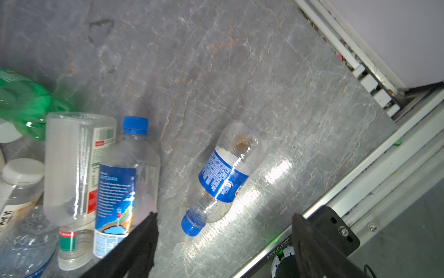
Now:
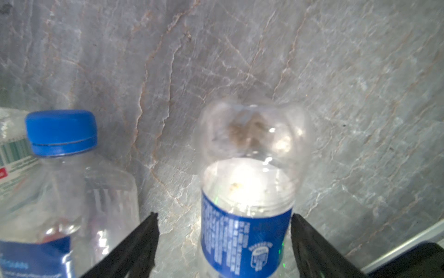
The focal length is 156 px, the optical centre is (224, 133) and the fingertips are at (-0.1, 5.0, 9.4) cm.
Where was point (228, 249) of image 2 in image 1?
[215, 177]
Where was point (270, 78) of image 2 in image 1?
[233, 109]
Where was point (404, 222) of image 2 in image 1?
[308, 191]
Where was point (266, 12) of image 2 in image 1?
[230, 81]
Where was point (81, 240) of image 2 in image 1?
[139, 177]
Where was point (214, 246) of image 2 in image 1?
[209, 176]
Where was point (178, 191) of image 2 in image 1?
[182, 168]
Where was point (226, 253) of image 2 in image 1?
[213, 179]
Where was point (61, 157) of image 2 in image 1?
[133, 136]
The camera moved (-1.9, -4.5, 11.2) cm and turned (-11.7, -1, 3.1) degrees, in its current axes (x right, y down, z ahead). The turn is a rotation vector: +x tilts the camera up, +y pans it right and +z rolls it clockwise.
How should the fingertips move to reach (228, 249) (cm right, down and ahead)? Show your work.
In image 1: (215, 177)
Lens distortion: small
Without the rotation = (215, 177) rotated by (11.7, 1, -3.1) degrees = (219, 144)
Parallax in y = 144 - 249 = -105 px
Pixels from centre = 144 - 133 = 11 px
Depth = (focal length × move down - pixels from centre × move ahead) / parallax = (156 × (-4.5) - 11 × 11.2) / (-105) = (-702 - 123.2) / (-105) = -825.2 / (-105) = 7.9 cm
Right of the camera ≈ 0.2 cm
Down from the camera ≈ 5.5 cm
From the fingertips = (right, down, depth) - fingertips = (0.2, 5.5, 7.9) - (-0.1, 5.0, 9.4) = (0.3, 0.5, -1.5) cm
Is that point where the fingertips would close? yes
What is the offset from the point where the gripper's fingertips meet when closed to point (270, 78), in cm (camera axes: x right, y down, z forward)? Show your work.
In image 1: (233, 109)
Lens distortion: small
Without the rotation = (233, 109) rotated by (11.7, 1, -3.1) degrees = (234, 74)
Parallax in x = 234 - 270 = -36 px
Pixels from centre = 234 - 224 = 10 px
Depth = (focal length × move right - pixels from centre × move ahead) / parallax = (156 × (-1.9) - 10 × 11.2) / (-36) = (-296.4 - 112) / (-36) = -408.4 / (-36) = 11.3 cm
Right of the camera ≈ 3.3 cm
Down from the camera ≈ -3.7 cm
From the fingertips = (right, down, depth) - fingertips = (3.3, -3.7, 11.3) - (-0.1, 5.0, 9.4) = (3.4, -8.7, 1.9) cm
Is that point where the fingertips would close? no
